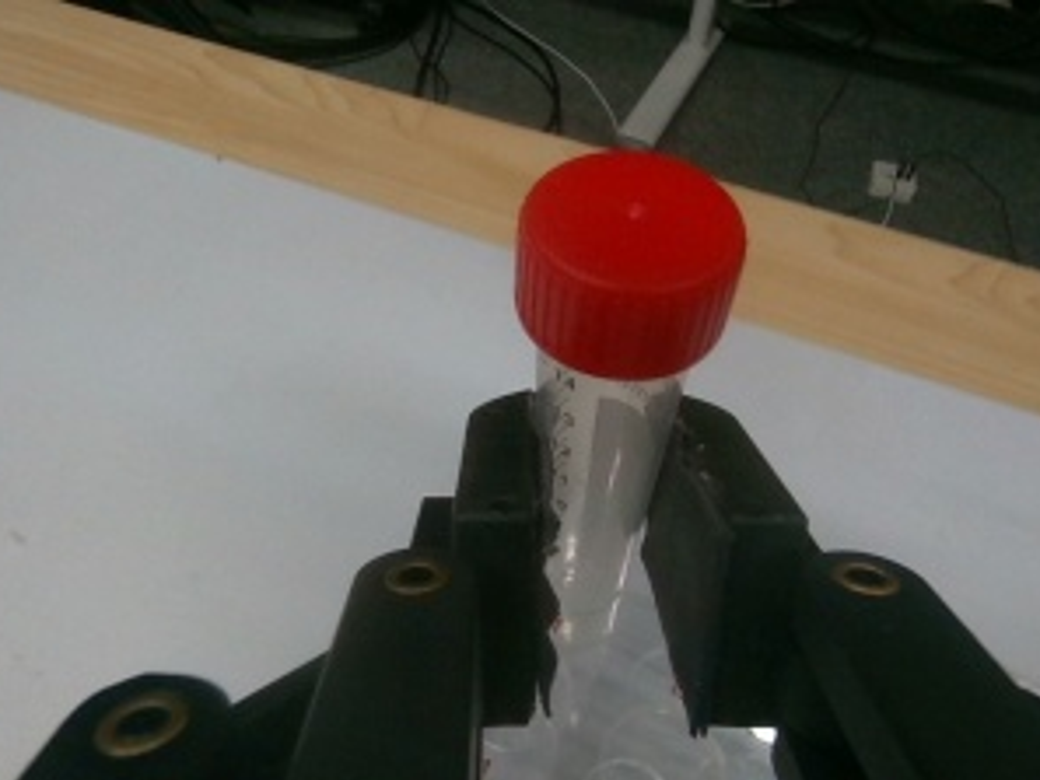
The red screw cap has a width of 16 mm.
